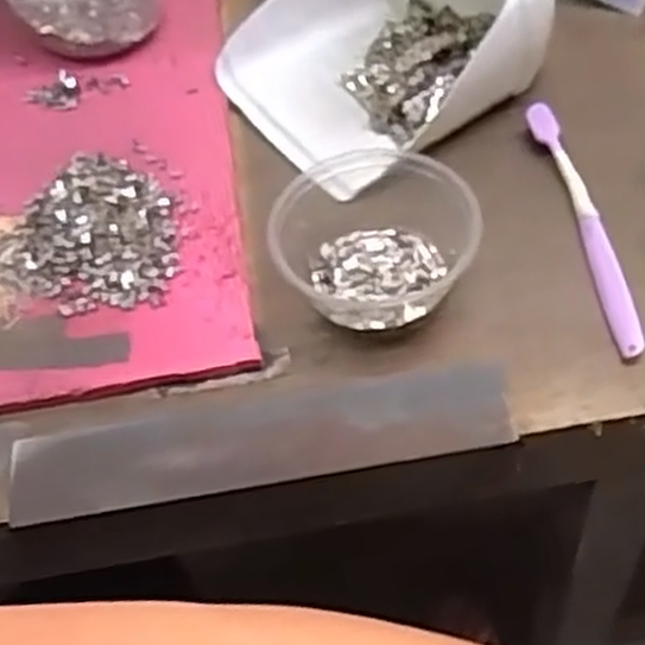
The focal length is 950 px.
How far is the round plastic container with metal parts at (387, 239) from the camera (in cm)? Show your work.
Edges: (266, 233), (482, 233)
True size: about 11.9 cm
Size in pixels = 482 - 266 = 216 px
Distance = focal length * true size / size in pixels = 950 * 11.9 / 216 = 52.3 cm
